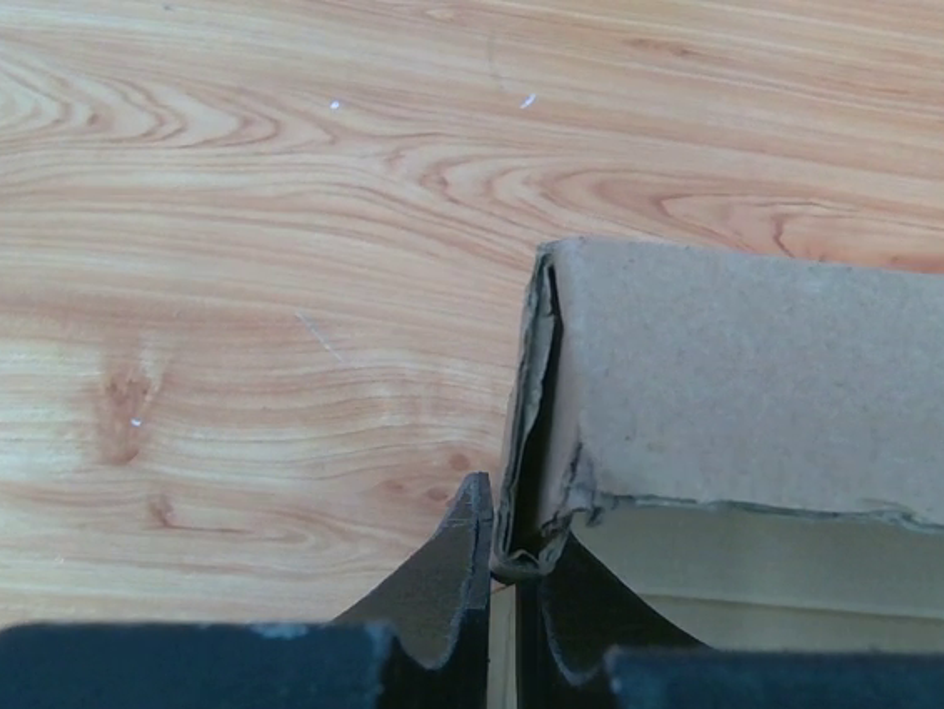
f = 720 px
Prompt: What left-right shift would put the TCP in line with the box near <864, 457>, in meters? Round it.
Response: 0.04 m right

